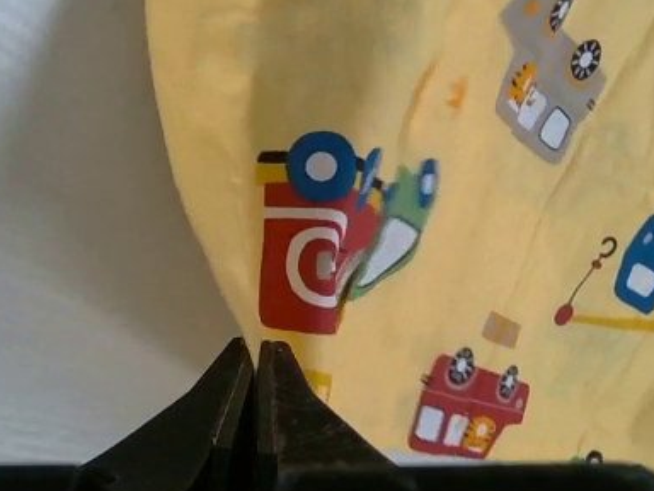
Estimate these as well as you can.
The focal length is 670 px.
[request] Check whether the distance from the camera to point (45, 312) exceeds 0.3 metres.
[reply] No
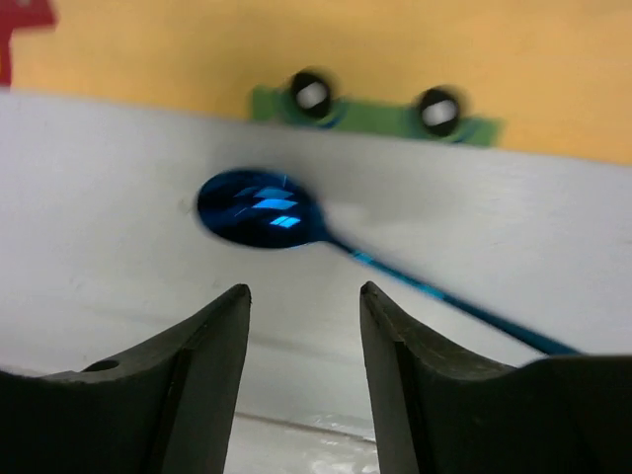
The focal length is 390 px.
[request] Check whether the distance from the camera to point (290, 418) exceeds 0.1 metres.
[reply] Yes
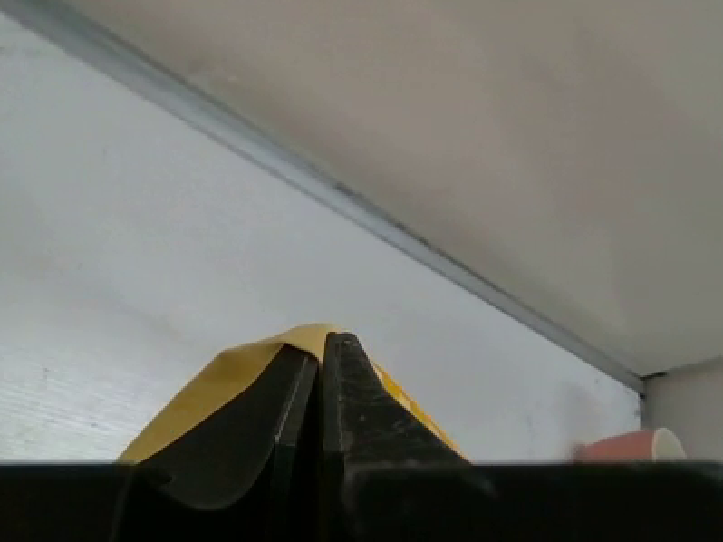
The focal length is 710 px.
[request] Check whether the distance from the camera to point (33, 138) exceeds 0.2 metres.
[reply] Yes
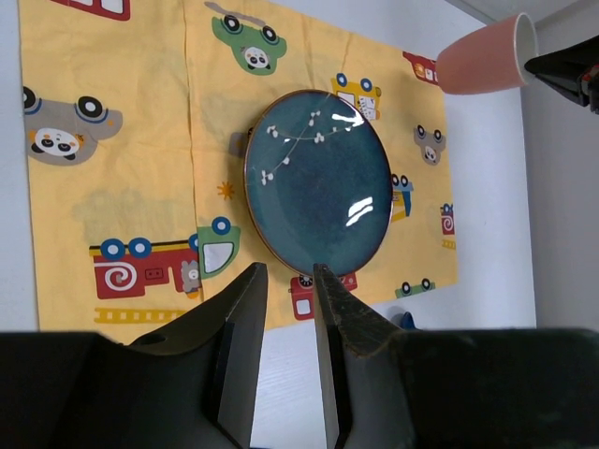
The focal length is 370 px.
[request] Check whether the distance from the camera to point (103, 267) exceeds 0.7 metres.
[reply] No
